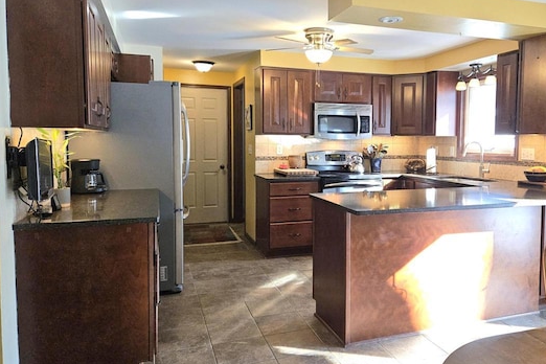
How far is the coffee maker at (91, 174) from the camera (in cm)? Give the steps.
Edges: (70, 180), (106, 180)
Real size ≈ 25.7 cm
Apparent size = 106 - 70 = 36 px
Focal length ≈ 490 px
Depth = focal length · real size / apparent size = 490 · 25.7 / 36 = 349.8 cm
